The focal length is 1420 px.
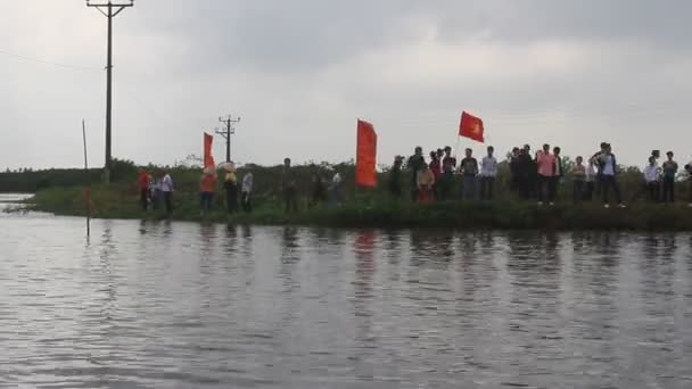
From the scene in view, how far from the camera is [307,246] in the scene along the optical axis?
29250 millimetres

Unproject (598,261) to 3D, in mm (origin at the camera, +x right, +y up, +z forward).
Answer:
(4381, -1157, 24703)

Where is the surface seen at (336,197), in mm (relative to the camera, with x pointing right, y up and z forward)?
(-303, -89, 44500)

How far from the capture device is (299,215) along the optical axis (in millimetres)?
42375

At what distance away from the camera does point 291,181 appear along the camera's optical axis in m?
43.7

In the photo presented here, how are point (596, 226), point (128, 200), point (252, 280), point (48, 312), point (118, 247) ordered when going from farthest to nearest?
point (128, 200), point (596, 226), point (118, 247), point (252, 280), point (48, 312)

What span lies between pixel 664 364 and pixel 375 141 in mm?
30547

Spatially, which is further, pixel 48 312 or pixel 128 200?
pixel 128 200

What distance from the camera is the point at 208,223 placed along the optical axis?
43031mm

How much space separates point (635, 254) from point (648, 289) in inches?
307

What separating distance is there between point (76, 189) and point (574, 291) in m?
53.8

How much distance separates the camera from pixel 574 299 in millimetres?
17594

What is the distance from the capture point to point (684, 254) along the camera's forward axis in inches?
1047

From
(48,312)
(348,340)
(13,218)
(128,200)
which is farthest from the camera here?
(128,200)

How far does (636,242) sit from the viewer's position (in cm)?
3078

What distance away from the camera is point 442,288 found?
19.2 metres

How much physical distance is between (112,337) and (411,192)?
2987 centimetres

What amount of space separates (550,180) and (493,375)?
93.1ft

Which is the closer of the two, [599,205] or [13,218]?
[599,205]

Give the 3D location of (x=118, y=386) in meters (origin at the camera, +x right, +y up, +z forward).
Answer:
(-1.71, -1.44, 10.68)

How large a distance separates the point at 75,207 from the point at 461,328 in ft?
155

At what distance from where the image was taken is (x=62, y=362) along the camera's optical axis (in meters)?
11.9

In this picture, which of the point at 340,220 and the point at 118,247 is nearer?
the point at 118,247
